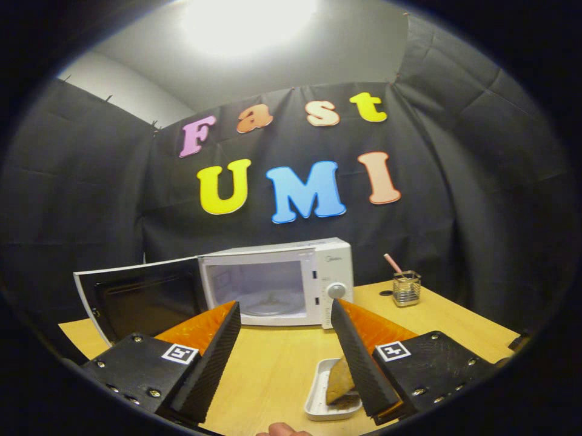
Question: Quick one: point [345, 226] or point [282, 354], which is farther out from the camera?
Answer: Point [345, 226].

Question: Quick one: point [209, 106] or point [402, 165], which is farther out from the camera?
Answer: Point [209, 106].

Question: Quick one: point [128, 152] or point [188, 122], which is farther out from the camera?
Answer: Point [188, 122].

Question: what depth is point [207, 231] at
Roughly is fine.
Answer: ~98cm.

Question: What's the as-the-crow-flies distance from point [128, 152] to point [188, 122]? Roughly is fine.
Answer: ~49cm.

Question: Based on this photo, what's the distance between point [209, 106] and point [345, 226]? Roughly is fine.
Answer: ~263cm.

